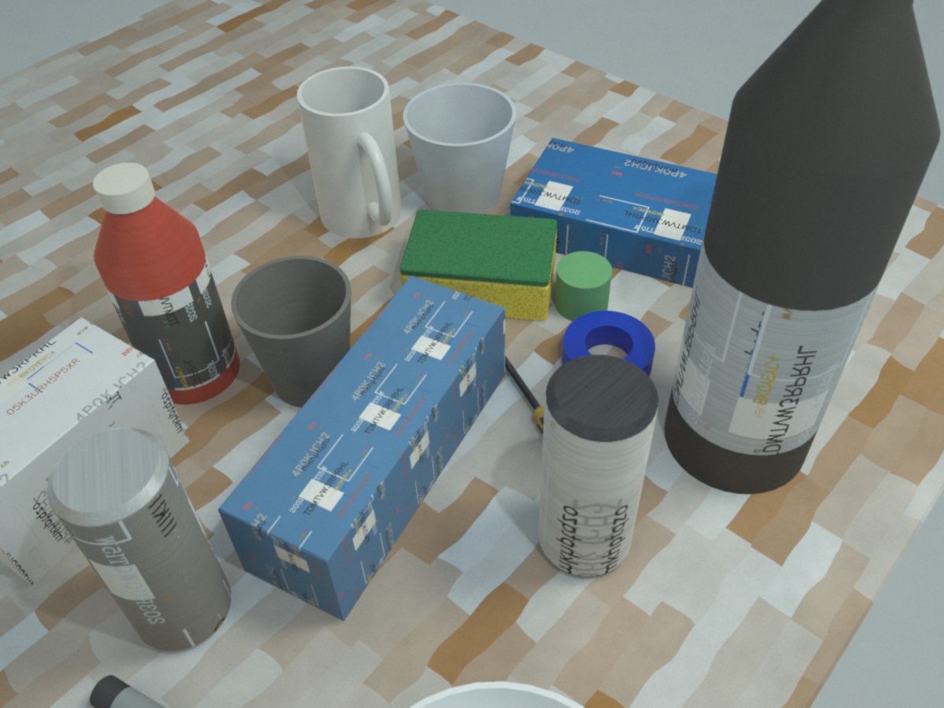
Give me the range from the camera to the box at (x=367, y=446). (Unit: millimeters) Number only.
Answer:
488
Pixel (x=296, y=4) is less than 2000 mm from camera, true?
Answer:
Yes
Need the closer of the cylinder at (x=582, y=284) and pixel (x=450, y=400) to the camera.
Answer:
pixel (x=450, y=400)
